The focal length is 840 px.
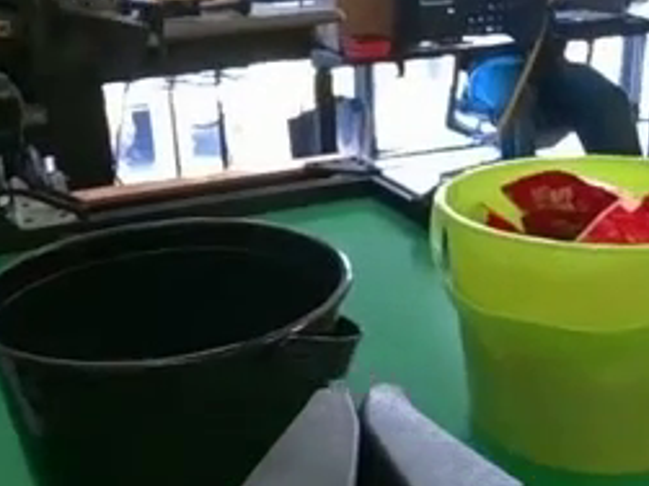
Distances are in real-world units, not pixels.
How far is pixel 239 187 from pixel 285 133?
104.91 inches

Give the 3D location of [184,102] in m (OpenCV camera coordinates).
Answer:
(-0.565, -0.562, 3.377)

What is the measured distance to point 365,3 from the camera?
2.60 m

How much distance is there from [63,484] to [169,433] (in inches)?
2.09

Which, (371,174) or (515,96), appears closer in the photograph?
(371,174)

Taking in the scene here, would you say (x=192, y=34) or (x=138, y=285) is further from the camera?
(x=192, y=34)

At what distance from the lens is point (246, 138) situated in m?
3.44

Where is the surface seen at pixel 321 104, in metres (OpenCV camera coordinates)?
(-0.014, -0.491, 3.038)

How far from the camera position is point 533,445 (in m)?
0.39

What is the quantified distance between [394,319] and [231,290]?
7.31 inches

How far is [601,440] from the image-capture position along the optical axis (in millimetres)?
378

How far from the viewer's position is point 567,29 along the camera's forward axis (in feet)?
9.74

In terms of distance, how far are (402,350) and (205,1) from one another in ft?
2.78

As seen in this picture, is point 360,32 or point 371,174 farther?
point 360,32

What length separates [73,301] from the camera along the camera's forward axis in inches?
14.61

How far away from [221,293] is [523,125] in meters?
2.90

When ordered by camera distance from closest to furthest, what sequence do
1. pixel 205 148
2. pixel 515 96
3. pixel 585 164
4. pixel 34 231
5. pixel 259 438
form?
pixel 259 438, pixel 585 164, pixel 34 231, pixel 515 96, pixel 205 148

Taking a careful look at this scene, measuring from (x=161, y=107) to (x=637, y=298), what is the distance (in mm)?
3177

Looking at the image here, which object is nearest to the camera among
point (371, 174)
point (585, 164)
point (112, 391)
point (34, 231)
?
point (112, 391)

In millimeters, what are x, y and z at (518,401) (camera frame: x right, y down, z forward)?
(89, 74, 388)

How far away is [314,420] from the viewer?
8.8 centimetres

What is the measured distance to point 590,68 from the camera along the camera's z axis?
123.77 inches

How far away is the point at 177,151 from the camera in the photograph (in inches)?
134.34
